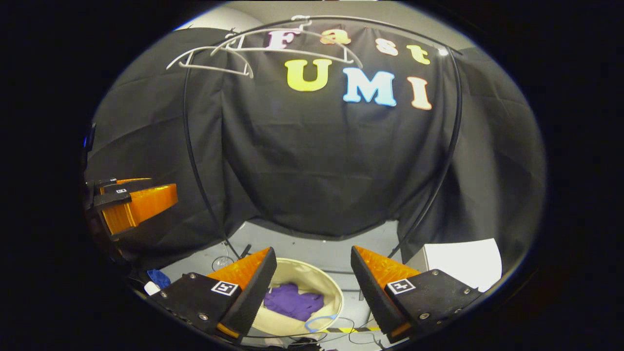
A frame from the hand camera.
What's the camera depth reading for the spot at pixel [420, 136]? No need to be exact.
861 mm
Which has the larger depth value, the spot at pixel [377, 68] or the spot at pixel [395, 257]?
the spot at pixel [395, 257]
What's the range from the camera to the spot at pixel [320, 162]? No need to be exact.
1015 mm
Work out how far the spot at pixel [258, 152] is from the spot at pixel [320, 162]. No need to be exact.
436 mm
What's the camera depth reading for the spot at pixel [241, 119]? No need to be exact.
933 mm
